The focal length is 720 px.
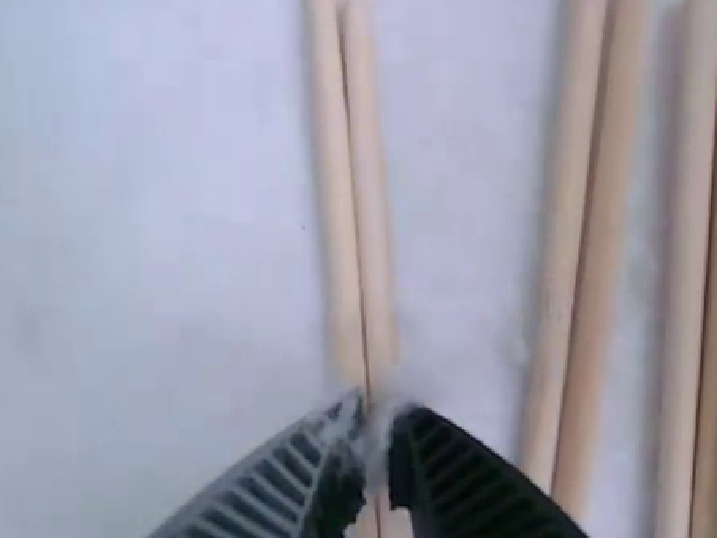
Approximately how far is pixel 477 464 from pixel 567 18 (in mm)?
73

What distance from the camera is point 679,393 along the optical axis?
0.402 feet

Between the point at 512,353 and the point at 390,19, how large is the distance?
0.201ft

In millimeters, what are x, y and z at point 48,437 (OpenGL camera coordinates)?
(-58, -32, -138)

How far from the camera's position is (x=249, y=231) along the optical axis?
0.413ft

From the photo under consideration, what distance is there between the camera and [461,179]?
0.401 ft

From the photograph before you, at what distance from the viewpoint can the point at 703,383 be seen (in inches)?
4.89

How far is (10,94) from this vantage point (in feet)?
0.406

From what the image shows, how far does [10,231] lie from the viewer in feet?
0.424

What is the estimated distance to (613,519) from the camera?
0.134 meters

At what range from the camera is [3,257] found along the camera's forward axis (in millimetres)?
130

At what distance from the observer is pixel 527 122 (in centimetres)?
11.9

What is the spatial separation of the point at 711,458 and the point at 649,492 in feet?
0.045

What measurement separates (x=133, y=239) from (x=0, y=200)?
0.93 inches

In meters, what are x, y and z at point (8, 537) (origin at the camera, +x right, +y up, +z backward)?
(-0.069, -0.053, -0.144)

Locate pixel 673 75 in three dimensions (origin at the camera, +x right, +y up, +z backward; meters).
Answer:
(0.052, 0.032, -0.117)

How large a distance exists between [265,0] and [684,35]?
2.67 inches
